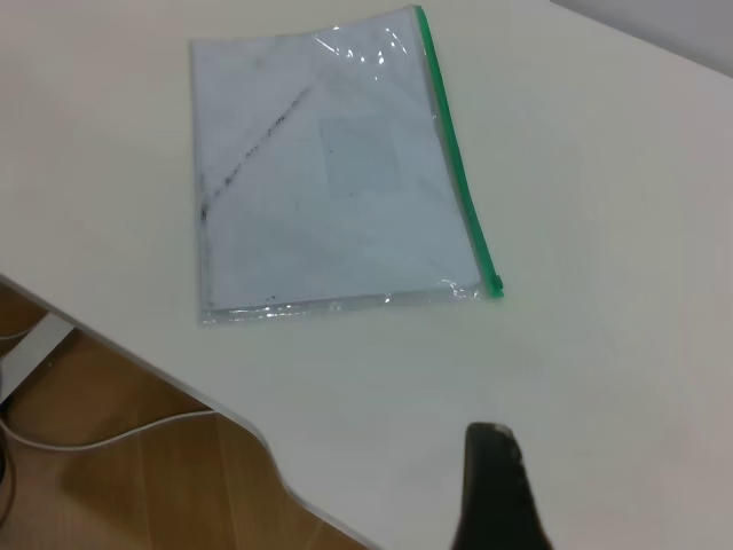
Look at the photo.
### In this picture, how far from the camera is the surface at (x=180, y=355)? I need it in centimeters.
About 51.1 cm

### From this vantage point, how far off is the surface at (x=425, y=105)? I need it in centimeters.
About 66.3 cm

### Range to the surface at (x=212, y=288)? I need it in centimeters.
About 54.3 cm

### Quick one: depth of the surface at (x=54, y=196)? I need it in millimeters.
About 581 mm

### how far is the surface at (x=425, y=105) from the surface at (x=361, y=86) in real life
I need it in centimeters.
About 6.5 cm

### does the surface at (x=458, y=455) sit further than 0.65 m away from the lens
No

